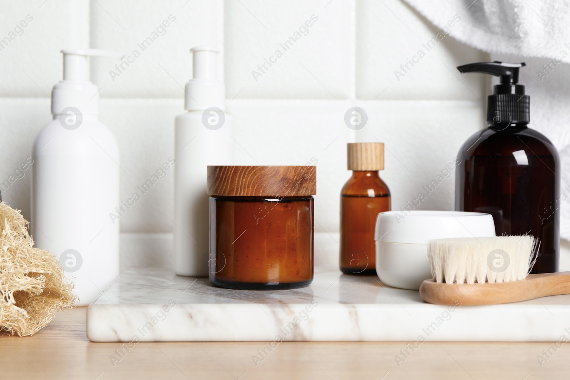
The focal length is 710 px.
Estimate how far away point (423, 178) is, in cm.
59.9
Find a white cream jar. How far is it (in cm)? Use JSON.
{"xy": [415, 238], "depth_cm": 46.5}
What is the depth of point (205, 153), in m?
0.528
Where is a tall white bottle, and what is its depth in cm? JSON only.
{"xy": [77, 182], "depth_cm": 49.3}
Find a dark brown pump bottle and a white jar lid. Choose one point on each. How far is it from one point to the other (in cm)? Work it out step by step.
Dark brown pump bottle: pixel (512, 168), depth ≈ 51.9 cm
White jar lid: pixel (431, 226), depth ≈ 46.4 cm
Gap across the image ≈ 8.0 cm
Depth gap = 51.9 - 46.4 = 5.5 cm
Distance = sqrt(gap across the image^2 + depth gap^2) = sqrt(8.0^2 + 5.5^2) = 9.7 cm
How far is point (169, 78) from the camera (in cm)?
59.0
